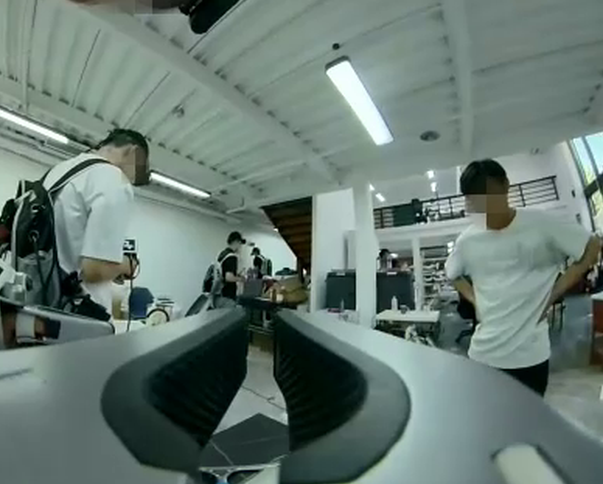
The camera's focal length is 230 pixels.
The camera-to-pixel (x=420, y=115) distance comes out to 229 cm.
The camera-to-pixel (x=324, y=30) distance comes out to 129 cm.
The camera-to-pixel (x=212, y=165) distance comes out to 350 cm.
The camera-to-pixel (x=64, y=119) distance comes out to 168 cm.
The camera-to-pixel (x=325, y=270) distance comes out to 407 cm.
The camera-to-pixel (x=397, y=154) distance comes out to 318 cm.
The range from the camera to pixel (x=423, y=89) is 188 cm.
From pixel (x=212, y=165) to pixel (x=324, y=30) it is 278 cm.
